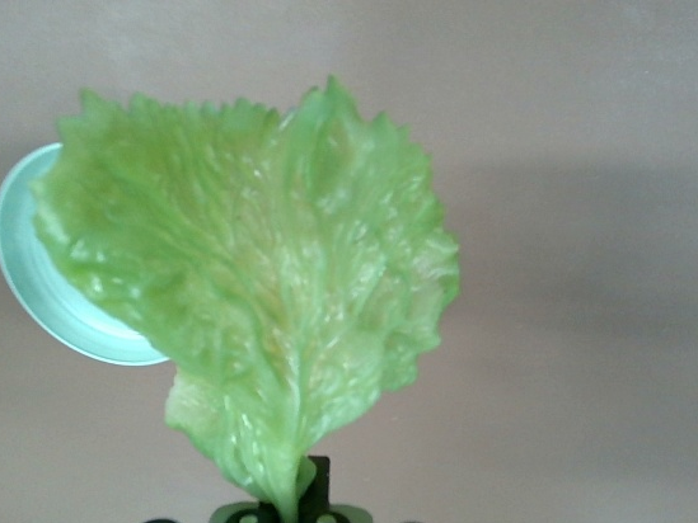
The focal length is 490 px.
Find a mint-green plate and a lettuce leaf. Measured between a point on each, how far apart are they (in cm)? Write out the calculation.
Mint-green plate: at (56, 305), depth ≈ 44.9 cm
Lettuce leaf: at (273, 246), depth ≈ 12.5 cm
Difference across the image ≈ 24.1 cm
Depth difference = 44.9 − 12.5 = 32.4 cm
Total distance = √(difference across the image² + depth difference²) = √(24.1² + 32.4²) = 40.4 cm
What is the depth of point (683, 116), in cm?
33.8
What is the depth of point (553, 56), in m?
0.332
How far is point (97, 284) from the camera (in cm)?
11.9
